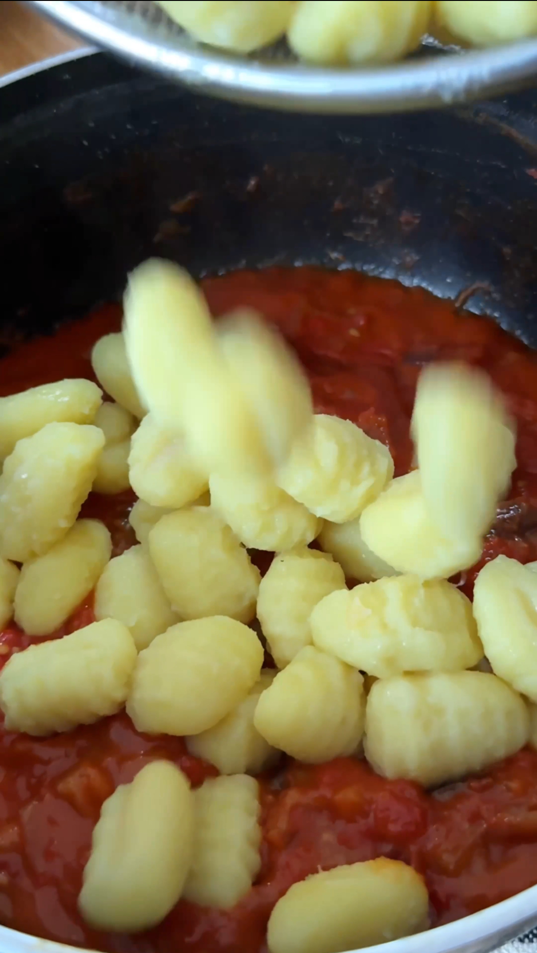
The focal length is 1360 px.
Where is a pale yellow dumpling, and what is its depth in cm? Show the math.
Pixel: (398, 627)
Edges: (310, 621), (476, 631)
Size in pixels = sqrt((476 - 310)^2 + (631 - 621)^2) = 166 px
Real size ≈ 3.2 cm
Distance = focal length * real size / size in pixels = 1360 * 3.2 / 166 = 26.2 cm
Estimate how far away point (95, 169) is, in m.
0.320
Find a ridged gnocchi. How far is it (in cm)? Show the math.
Pixel: (462, 448)
Edges: (452, 362), (469, 545)
Size in pixels = sqrt((469 - 452)^2 + (545 - 362)^2) = 184 px
Real size ≈ 3.1 cm
Distance = focal length * real size / size in pixels = 1360 * 3.1 / 184 = 22.9 cm
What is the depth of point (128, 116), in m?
0.313
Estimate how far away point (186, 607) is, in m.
0.277
